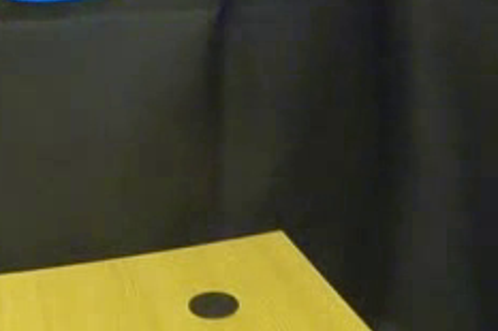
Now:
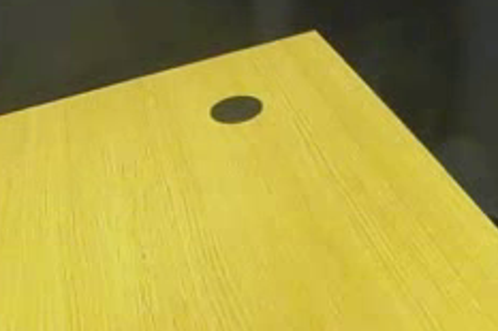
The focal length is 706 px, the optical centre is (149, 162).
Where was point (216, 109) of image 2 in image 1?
[194, 303]
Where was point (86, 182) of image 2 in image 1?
out of view
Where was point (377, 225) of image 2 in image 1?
out of view
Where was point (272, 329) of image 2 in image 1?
out of view
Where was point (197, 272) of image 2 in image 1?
out of view
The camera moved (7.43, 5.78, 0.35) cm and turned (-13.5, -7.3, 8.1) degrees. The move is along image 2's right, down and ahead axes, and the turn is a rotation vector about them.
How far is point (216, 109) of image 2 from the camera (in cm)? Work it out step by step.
Match in image 1: (194, 303)
Lens distortion: too large to triangulate
Depth ≈ 82.9 cm
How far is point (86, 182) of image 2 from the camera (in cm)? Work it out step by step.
Match in image 1: out of view, so can't triangulate
Depth ≈ 74.5 cm
